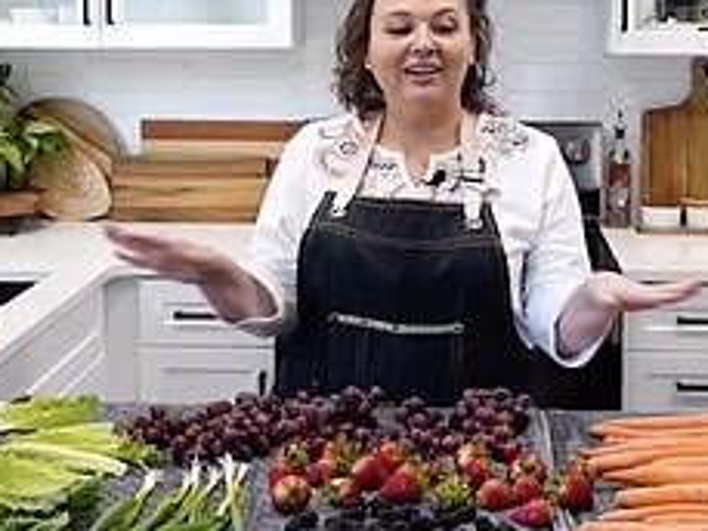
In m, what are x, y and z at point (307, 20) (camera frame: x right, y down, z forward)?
(-0.13, -0.70, 4.47)

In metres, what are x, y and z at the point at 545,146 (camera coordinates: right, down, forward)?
(0.35, -0.22, 2.91)

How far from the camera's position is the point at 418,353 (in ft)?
9.23

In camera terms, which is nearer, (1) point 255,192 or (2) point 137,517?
(2) point 137,517

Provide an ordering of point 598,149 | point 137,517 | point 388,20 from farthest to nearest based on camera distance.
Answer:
point 598,149 > point 388,20 > point 137,517

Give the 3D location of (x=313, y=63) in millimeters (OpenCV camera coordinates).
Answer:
(-114, -577, 4505)

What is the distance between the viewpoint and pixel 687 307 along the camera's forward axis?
3.83 metres

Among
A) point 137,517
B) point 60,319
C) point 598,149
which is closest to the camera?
point 137,517

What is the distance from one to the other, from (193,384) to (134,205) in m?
0.68

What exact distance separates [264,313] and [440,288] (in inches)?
12.3

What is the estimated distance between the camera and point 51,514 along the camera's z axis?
1.87m

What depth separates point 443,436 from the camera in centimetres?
213

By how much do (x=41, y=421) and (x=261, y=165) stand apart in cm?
229

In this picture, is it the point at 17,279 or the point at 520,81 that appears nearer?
the point at 17,279

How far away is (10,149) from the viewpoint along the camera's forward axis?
4214 mm

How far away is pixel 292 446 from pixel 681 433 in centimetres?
54

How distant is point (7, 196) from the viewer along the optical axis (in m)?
4.27

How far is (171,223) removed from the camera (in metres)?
4.45

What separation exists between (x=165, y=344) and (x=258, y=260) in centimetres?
118

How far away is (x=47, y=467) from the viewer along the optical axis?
6.53ft

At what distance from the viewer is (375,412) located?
2262 mm

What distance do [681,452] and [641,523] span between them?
0.91 feet

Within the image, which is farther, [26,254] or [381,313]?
[26,254]
